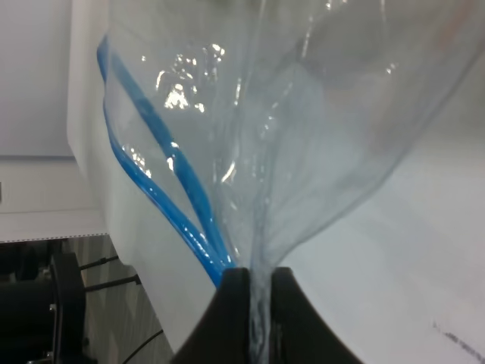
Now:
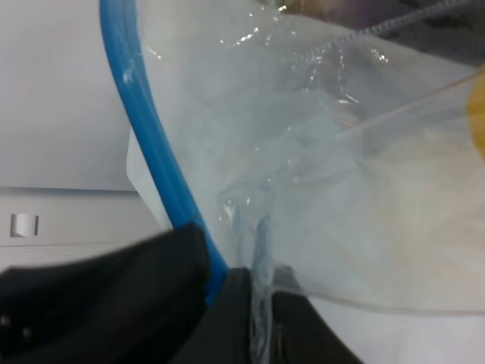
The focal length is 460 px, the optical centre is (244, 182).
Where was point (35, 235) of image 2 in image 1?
[1, 202]
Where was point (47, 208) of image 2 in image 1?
[6, 175]
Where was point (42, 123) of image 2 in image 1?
out of view
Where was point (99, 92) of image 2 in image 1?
[30, 51]
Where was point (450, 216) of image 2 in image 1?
[311, 195]
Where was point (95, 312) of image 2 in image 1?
on the gripper
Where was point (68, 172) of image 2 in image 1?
[9, 138]
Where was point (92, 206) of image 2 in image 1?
[53, 173]
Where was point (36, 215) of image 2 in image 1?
[0, 182]
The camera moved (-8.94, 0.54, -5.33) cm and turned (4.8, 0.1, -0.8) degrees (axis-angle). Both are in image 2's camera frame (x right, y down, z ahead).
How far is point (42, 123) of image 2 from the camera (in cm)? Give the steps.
In image 1: out of view, so can't triangulate
Estimated depth ≈ 83.3 cm
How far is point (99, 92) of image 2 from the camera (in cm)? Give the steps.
In image 1: (30, 51)
Lens distortion: small
With the camera's turn undone = (30, 51) rotated by (-4.8, -0.1, 0.8) degrees = (35, 89)
Parallax in x = 35 − 99 = -64 px
Pixels from centre = 35 − 244 = -209 px
Depth = (focal length × move right − pixels from centre × move ahead) ÷ parallax = (460 × (-8.94) − (-209) × (-5.33)) ÷ (-64) = (-4112.4 − 1113.97) ÷ (-64) = -5226.37 ÷ (-64) = 81.7 cm
